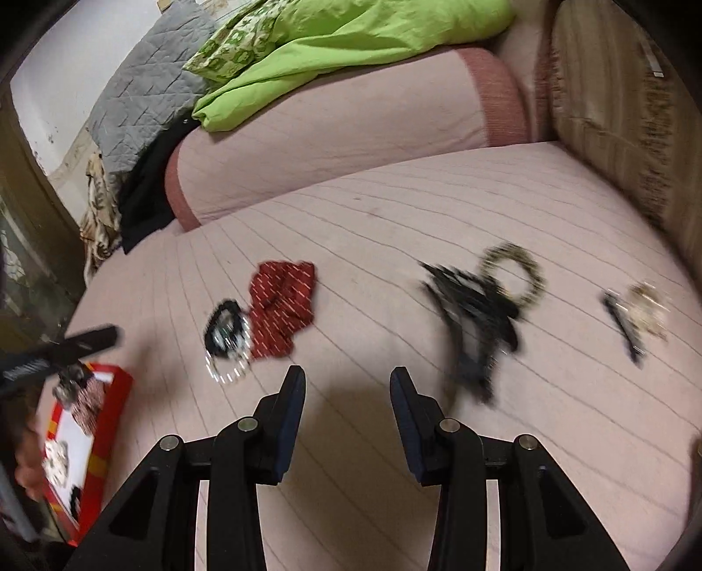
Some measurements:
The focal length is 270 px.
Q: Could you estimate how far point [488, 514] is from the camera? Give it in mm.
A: roughly 97 millimetres
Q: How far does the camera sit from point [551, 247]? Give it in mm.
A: roughly 190 millimetres
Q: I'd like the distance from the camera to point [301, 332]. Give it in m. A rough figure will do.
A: roughly 0.23 metres
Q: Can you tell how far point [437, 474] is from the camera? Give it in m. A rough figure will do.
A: roughly 0.06 metres
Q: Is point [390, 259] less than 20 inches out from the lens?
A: yes
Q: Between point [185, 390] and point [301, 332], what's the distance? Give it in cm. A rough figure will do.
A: roughly 14 centimetres
